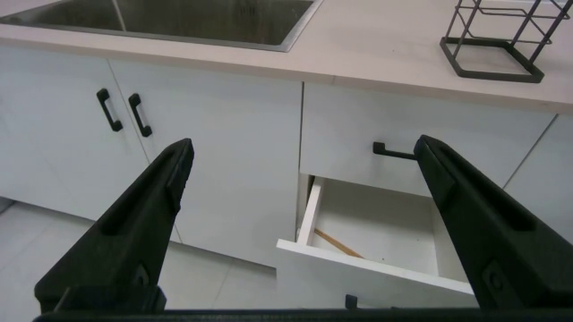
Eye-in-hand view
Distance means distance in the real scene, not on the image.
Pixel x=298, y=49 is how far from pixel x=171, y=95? About 258 mm.
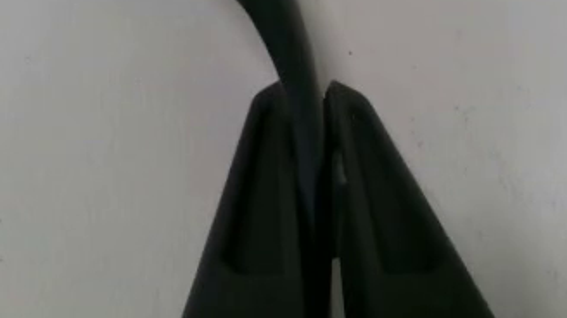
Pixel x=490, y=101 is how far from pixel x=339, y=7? About 43 mm.
